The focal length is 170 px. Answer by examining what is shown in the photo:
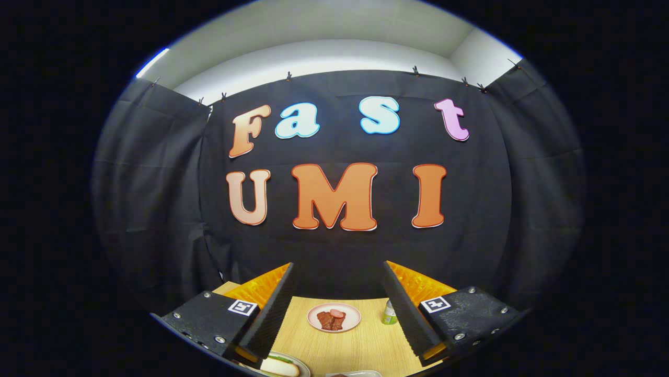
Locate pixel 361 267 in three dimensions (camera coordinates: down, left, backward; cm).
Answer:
(35.7, -9.5, -68.0)

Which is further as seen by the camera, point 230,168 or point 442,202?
point 230,168

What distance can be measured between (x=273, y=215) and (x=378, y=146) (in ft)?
1.94

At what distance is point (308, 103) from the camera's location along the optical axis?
76.1 cm

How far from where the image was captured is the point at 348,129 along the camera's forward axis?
71.6 cm

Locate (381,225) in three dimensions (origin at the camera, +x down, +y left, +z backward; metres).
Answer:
(0.143, -0.171, -0.676)

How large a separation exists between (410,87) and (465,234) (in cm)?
90.2

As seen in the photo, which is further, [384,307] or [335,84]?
[335,84]

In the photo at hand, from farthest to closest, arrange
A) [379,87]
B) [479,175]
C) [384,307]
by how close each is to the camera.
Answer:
[379,87] → [479,175] → [384,307]

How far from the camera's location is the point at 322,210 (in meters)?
0.71

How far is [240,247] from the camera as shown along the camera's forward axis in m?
0.81

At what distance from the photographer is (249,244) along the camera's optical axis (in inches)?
31.13

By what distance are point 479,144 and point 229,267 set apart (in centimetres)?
170.6

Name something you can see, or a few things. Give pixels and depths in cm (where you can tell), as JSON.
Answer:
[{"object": "wooden table", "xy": [345, 348]}, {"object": "small green-and-white bottle", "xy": [389, 312], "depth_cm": 39.8}, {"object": "pink plate", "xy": [313, 319], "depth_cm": 46.1}]

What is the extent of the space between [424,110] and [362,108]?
0.31 metres

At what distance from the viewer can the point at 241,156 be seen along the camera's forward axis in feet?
2.65

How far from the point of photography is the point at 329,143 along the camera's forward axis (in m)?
0.73

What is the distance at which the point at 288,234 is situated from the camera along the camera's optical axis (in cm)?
74.2
